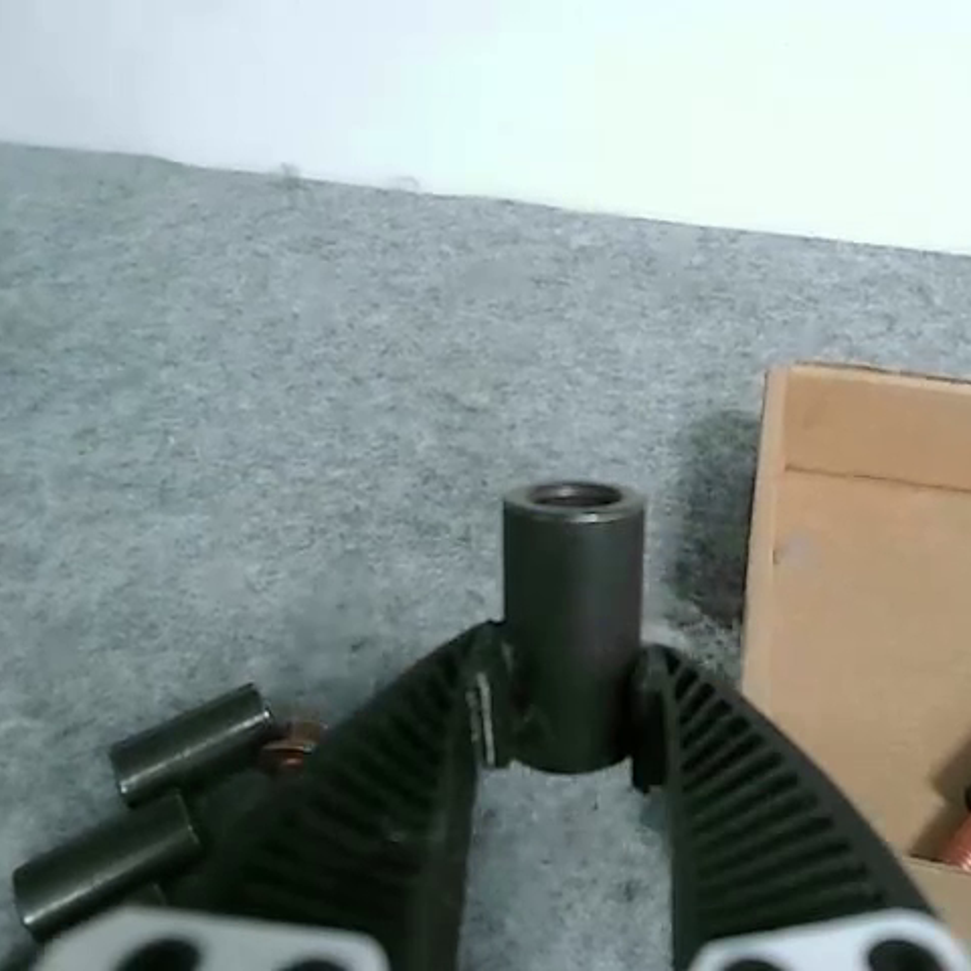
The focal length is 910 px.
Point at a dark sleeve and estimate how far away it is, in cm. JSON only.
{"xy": [571, 595], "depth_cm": 11.9}
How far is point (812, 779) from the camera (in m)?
0.094
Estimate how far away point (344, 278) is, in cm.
39.6
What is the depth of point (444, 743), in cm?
9.9
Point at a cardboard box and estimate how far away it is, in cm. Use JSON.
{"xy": [959, 433], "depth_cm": 29.0}
